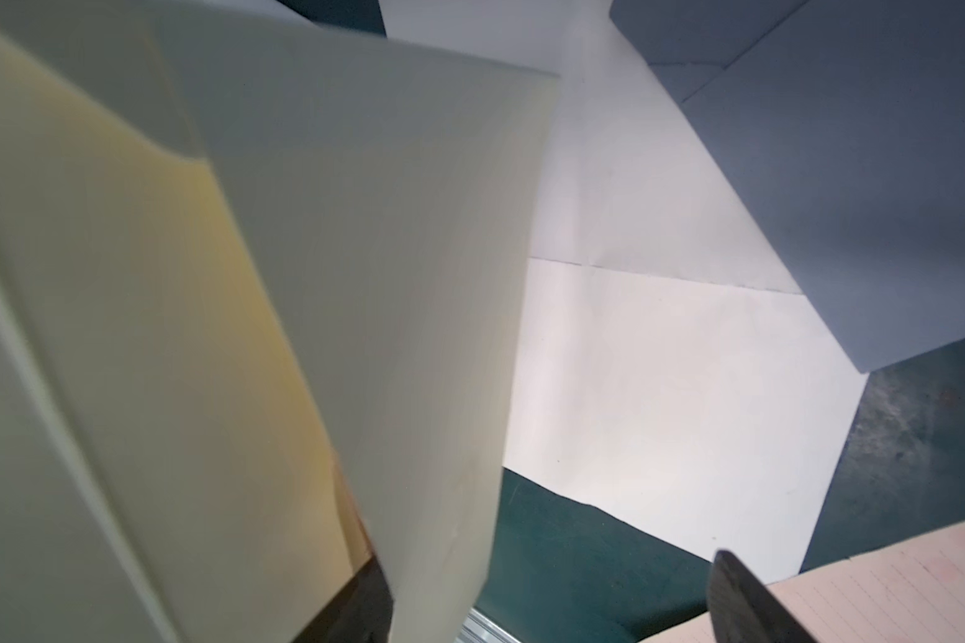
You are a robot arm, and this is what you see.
| vertical fingertip jog to the tan lined letter paper at x=946, y=617 in wrist frame | 6 cm down |
| estimated depth of the tan lined letter paper at x=946, y=617 | 15 cm |
| left or right from the jaws to the tan lined letter paper at x=946, y=617 | right |
